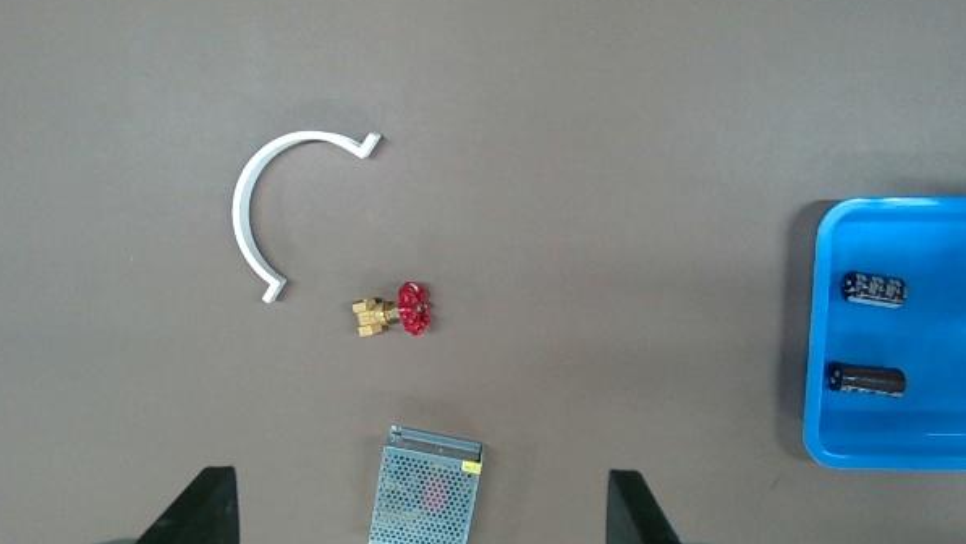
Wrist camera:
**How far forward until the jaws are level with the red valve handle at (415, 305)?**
43.8 cm

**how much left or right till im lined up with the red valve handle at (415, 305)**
left: 3.5 cm

